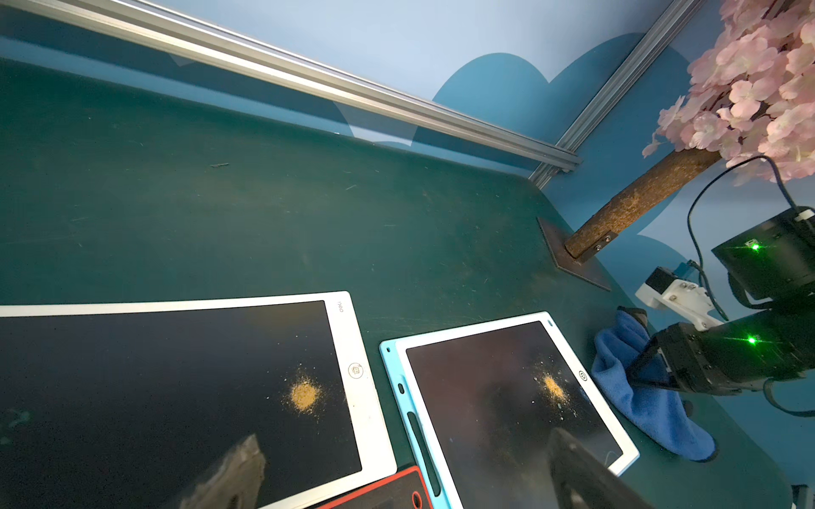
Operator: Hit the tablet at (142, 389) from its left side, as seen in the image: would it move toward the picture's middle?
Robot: Yes.
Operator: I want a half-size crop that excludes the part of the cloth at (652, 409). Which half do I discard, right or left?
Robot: Right.
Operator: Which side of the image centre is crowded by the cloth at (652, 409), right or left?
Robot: Right.
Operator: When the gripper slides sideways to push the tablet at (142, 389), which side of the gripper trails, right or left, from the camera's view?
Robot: Right.
